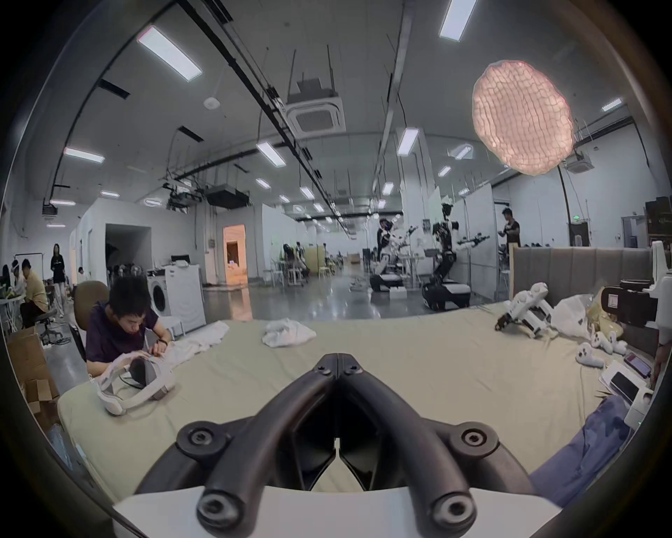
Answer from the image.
Operator: Need depth of point x=231, y=165 from the camera.
Robot: 5.93 m
Operator: Say the depth of point x=361, y=127.
Robot: 5.09 m
Operator: Point x=231, y=165 from point x=276, y=200, distance?
Robot: 2.43 m
Operator: Less than 15 m from the camera: is that where point x=307, y=155 is?
Robot: yes
Operator: How far away does point x=304, y=242 sit from the point where this was shot?
Robot: 7.58 m
Operator: Depth to point x=276, y=200, please.
Robot: 7.75 m
Operator: Which is nearer in depth, point x=273, y=343 or point x=356, y=190?
Robot: point x=273, y=343
